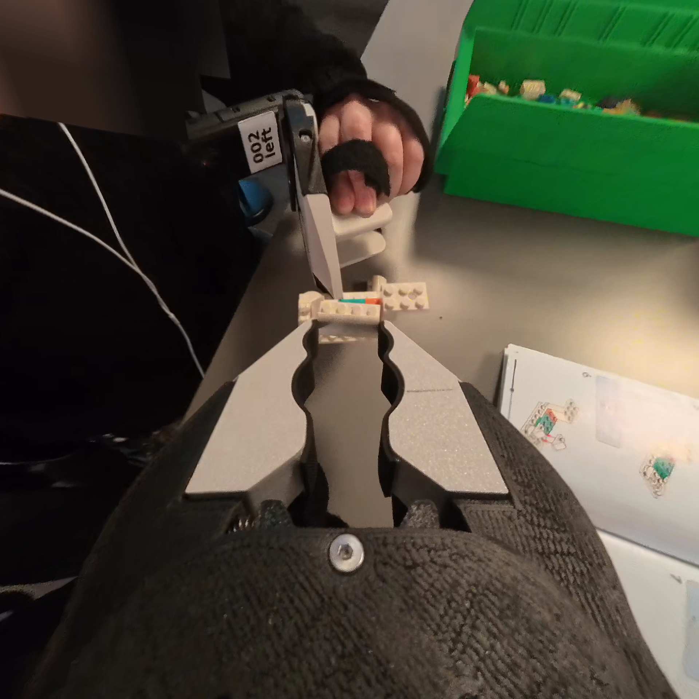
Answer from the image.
(1) Looking at this photo, what's the depth of point [649, 162] in centimeters?
Solution: 23.4 cm
(2) Would you say point [150, 180] is behind point [173, 583], depth-wise, from the camera's view? (yes/no)
Solution: Yes
(3) How far back from the lens is point [320, 66] in centimeters?
Solution: 28.8 cm
